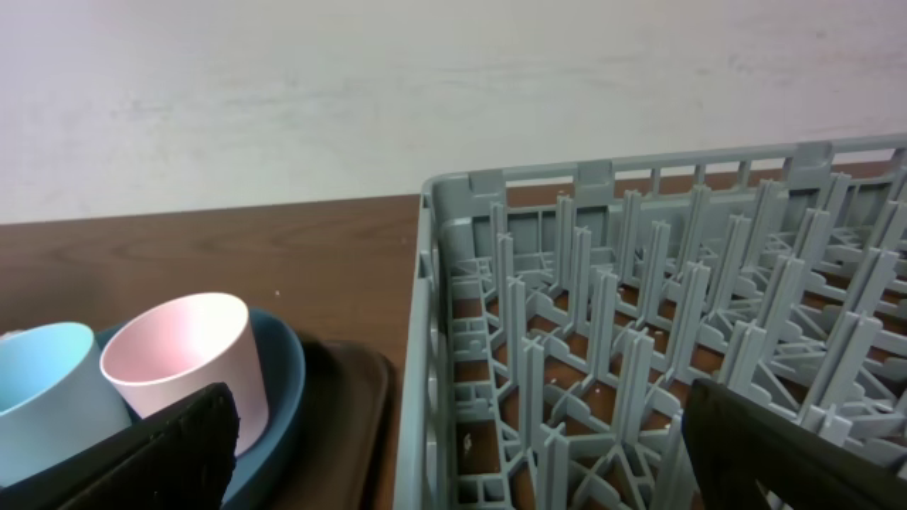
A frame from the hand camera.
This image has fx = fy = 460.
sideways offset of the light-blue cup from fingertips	Left: 20 cm
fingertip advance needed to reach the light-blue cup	10 cm
